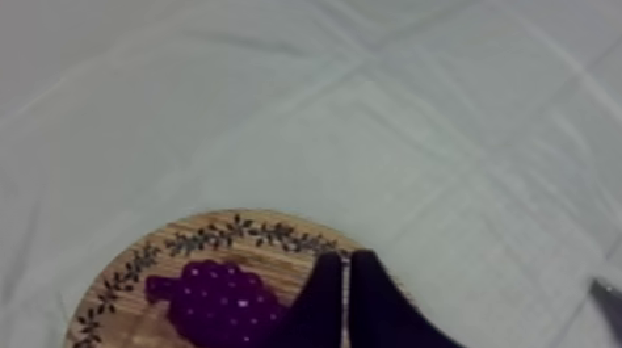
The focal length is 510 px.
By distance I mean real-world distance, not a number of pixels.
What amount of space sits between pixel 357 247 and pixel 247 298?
0.389 ft

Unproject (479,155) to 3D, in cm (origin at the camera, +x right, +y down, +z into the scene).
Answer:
(18.1, -1.9, 52.7)

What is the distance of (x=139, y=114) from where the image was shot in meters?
0.516

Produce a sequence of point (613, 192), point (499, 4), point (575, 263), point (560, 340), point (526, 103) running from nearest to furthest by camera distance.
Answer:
point (560, 340) → point (575, 263) → point (613, 192) → point (526, 103) → point (499, 4)

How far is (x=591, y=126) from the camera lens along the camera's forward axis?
1.850ft

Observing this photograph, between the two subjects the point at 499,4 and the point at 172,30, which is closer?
the point at 172,30

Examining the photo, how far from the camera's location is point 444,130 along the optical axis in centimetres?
53.8

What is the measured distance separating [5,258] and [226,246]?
225 millimetres

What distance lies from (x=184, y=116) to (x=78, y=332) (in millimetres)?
246

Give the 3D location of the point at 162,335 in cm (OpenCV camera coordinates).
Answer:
(-12.8, 13.8, 40.8)

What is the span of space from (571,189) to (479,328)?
20.3cm

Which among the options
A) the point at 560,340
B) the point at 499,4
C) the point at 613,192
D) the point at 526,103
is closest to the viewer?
the point at 560,340

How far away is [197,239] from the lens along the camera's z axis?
44.4 cm

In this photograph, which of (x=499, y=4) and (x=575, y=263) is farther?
(x=499, y=4)

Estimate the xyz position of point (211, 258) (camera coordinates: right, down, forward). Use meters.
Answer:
(-0.088, 0.074, 0.440)

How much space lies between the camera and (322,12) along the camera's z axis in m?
0.613

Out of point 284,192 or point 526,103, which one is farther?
point 526,103

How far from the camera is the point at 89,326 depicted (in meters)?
0.397

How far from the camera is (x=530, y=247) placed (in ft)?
1.561

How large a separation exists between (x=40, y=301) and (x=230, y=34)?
364 mm

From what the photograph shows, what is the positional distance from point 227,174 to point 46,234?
0.192 meters

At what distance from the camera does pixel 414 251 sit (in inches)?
18.35

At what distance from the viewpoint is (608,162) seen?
538 millimetres
